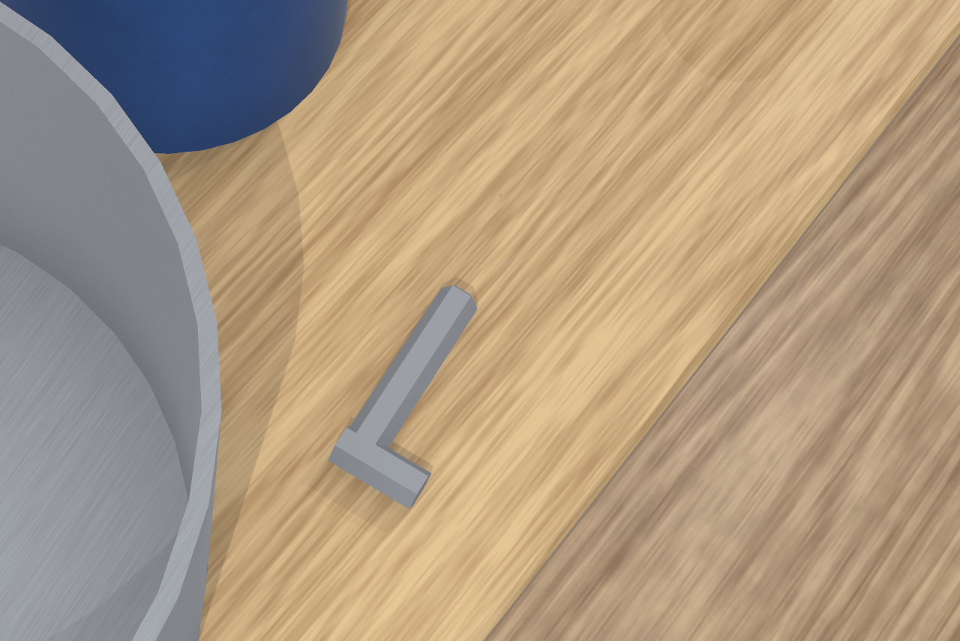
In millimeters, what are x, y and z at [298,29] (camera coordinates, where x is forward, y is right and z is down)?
(352, -39, -62)

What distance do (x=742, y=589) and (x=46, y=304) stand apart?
3.391 feet

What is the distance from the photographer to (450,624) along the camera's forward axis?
339mm

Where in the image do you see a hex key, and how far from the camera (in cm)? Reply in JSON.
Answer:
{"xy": [400, 400], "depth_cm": 34.9}

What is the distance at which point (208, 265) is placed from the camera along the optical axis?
1.193ft

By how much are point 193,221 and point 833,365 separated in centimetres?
110.4

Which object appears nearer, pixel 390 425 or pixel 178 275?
pixel 178 275

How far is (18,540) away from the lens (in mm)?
329

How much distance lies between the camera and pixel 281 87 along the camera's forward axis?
1.208 feet

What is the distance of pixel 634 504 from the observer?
1330 millimetres

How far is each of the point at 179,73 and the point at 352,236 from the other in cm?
5.5

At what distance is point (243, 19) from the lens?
333 mm

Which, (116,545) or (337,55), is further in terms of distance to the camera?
(337,55)

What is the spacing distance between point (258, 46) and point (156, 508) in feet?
0.32

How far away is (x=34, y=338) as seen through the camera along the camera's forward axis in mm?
346

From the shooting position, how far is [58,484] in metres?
0.34

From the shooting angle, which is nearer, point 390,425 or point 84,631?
point 84,631

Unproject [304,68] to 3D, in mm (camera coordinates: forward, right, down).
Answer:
(371, -40, -57)
